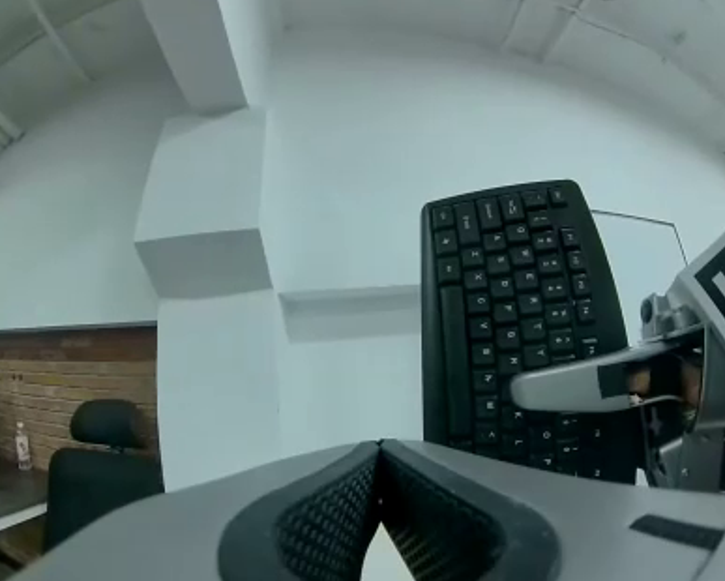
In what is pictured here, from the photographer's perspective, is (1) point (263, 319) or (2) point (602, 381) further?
(1) point (263, 319)

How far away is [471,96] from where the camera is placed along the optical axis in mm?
1151

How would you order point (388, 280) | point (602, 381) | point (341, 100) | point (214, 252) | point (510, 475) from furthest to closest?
point (341, 100), point (388, 280), point (214, 252), point (602, 381), point (510, 475)

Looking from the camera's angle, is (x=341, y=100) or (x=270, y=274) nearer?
(x=270, y=274)

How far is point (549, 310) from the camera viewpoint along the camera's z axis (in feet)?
0.610

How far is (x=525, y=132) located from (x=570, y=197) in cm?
127.1

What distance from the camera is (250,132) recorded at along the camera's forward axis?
0.811m

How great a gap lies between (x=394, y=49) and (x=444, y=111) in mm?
518

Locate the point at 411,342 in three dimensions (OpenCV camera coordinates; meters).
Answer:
(0.170, 0.179, 0.962)

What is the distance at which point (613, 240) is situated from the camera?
2.694 feet

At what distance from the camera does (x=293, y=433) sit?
858 mm

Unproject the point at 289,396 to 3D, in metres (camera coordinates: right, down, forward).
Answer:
(-0.246, 0.353, 0.892)

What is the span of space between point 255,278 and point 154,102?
3.834 ft

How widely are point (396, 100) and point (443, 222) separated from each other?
45.25 inches

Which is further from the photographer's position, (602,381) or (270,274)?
(270,274)

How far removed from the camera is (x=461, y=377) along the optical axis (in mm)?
201

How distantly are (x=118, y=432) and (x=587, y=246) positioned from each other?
1234mm

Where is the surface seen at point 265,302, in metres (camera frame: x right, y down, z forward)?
(-0.286, 0.034, 0.806)

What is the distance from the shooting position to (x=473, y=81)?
118.9 cm

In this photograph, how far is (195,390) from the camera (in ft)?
2.369

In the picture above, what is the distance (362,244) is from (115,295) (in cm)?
88.7

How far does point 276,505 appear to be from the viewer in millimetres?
59

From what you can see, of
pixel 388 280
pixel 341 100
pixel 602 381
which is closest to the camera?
pixel 602 381
